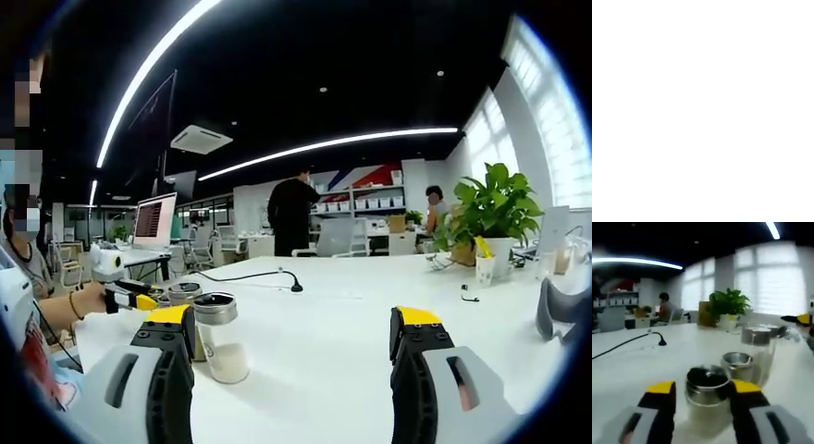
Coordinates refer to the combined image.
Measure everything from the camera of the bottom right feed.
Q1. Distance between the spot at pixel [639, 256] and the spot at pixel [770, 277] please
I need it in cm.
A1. 373.9cm

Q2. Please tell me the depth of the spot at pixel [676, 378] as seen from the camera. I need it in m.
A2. 0.231m

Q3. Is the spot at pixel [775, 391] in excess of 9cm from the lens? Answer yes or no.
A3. yes

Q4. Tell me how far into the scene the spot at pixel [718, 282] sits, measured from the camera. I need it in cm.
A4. 293.7cm

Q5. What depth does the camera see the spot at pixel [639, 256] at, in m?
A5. 2.540m

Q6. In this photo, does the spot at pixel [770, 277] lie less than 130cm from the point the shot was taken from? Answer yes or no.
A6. no

